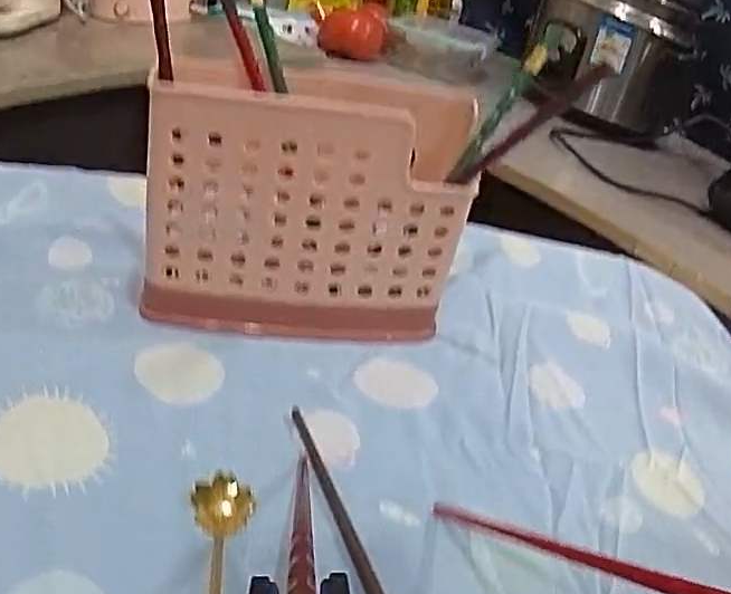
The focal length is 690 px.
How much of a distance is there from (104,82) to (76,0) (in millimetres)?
377

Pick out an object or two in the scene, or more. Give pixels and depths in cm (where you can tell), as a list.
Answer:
- dark red chopstick (298, 553)
- curved counter (690, 229): 71.5 cm
- brown chopstick (351, 536): 28.9 cm
- rice cooker (617, 34): 87.2 cm
- gold flower-bowl spoon (220, 525): 27.9 cm
- pink perforated utensil holder (298, 218): 37.4 cm

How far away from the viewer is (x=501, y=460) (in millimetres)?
356

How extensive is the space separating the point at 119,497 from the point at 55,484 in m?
0.03

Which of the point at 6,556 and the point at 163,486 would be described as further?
the point at 163,486

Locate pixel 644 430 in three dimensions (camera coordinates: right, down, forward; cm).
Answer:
(17.8, 7.8, 40.6)

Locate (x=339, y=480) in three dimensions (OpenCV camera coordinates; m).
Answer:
(-0.012, 0.087, 0.320)

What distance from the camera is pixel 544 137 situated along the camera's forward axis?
854 mm

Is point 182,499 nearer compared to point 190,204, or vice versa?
point 182,499

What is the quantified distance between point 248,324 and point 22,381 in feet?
0.45

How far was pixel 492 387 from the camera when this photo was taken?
1.340 ft

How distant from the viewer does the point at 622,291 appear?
1.768 feet

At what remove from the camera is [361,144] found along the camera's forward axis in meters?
0.35

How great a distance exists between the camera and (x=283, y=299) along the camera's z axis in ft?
1.32

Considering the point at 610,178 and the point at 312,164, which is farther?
the point at 610,178

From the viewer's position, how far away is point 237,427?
0.34m

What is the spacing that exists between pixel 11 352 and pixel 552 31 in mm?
844

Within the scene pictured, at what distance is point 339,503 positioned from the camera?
30.5cm
